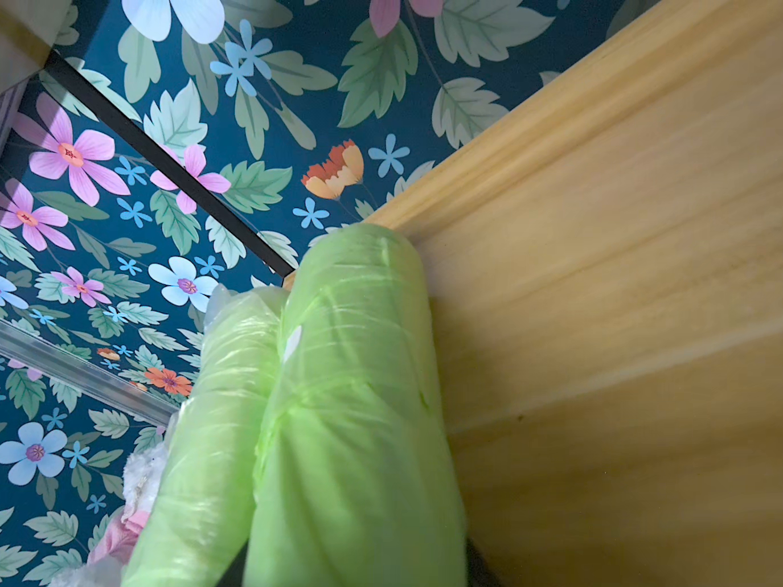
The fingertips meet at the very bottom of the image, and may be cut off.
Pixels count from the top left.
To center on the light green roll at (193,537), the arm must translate left.
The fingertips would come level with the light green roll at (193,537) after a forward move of 1 centimeter.
